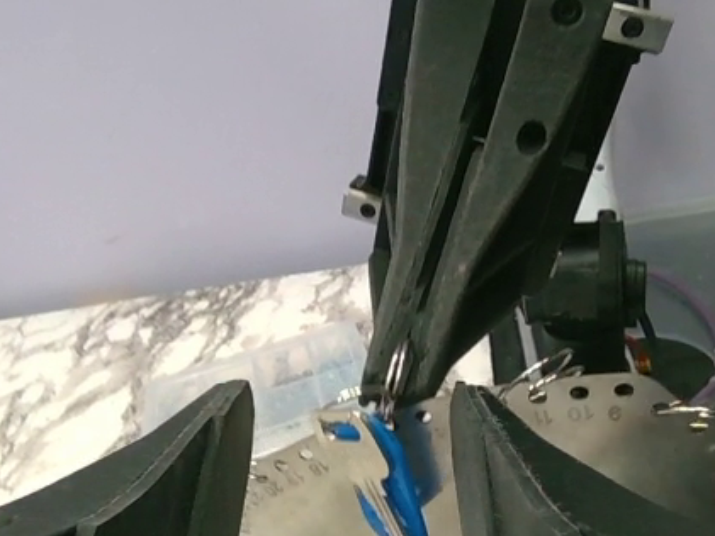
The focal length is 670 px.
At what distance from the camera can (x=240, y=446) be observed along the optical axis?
139mm

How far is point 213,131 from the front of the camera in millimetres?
786

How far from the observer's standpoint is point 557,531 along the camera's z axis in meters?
0.069

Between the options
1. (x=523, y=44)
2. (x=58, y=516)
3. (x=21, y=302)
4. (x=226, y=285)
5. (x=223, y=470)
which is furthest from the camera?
(x=21, y=302)

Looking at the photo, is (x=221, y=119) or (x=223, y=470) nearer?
(x=223, y=470)

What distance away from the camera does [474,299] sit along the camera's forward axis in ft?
0.652

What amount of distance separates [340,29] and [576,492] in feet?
2.276

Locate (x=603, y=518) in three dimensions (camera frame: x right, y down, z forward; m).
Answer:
(0.028, 0.028, 0.072)

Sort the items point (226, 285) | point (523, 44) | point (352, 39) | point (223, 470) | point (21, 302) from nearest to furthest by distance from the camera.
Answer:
point (223, 470) < point (523, 44) < point (352, 39) < point (226, 285) < point (21, 302)

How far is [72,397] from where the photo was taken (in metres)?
0.704

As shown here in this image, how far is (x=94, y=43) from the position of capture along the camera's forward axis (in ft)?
2.455

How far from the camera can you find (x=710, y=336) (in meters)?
0.558

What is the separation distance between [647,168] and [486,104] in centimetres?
63.6

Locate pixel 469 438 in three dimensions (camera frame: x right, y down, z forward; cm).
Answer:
(2.3, 3.5, 13.5)

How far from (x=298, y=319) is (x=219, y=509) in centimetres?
61.6

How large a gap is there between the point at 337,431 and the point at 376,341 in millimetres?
25

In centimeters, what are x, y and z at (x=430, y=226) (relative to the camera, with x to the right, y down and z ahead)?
(1.9, -1.1, 17.7)

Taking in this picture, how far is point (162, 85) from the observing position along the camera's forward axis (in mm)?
764

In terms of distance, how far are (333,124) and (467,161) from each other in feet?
1.981

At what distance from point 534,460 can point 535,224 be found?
0.415ft

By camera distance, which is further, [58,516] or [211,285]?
[211,285]

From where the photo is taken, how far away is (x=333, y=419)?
170 mm

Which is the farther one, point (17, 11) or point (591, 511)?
point (17, 11)
